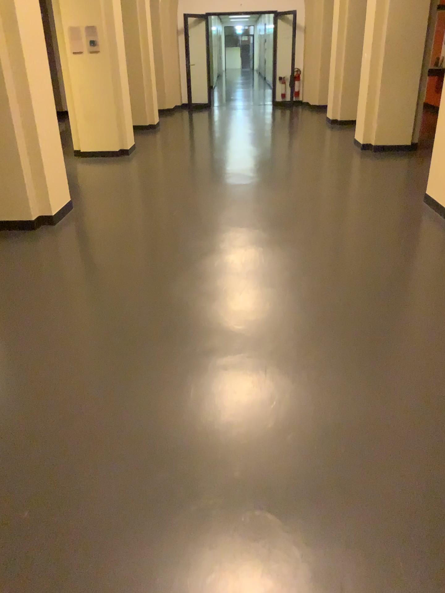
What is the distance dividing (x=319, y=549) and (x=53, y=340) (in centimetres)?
175

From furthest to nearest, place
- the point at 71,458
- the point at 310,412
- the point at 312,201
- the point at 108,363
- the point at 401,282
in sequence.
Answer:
the point at 312,201, the point at 401,282, the point at 108,363, the point at 310,412, the point at 71,458

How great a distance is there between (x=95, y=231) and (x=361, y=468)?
125 inches

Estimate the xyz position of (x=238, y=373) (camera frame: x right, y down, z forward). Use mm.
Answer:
(83, 399, 2357)

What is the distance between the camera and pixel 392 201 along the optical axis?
4773 millimetres

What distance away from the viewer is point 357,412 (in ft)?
6.82

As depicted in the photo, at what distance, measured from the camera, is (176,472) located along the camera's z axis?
1800mm

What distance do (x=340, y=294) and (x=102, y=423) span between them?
1.70 m

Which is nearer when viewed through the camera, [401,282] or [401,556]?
[401,556]

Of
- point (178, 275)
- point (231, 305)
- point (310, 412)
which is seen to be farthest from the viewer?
point (178, 275)

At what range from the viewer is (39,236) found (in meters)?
4.22

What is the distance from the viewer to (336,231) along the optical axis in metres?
4.11

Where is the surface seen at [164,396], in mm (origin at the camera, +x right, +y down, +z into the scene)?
(-257, 479, 2215)

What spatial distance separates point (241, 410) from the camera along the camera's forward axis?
2113mm

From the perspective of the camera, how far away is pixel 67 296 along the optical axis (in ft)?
10.3

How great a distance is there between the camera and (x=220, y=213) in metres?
4.64

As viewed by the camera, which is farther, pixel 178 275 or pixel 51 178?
pixel 51 178

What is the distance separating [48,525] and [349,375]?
55.8 inches

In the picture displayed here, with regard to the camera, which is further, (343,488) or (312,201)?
(312,201)

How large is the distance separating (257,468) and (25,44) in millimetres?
3744

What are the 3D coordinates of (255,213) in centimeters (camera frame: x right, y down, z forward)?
(31, -72, 462)

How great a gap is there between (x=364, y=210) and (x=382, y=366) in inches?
99.4

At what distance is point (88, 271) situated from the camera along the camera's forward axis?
11.5 feet
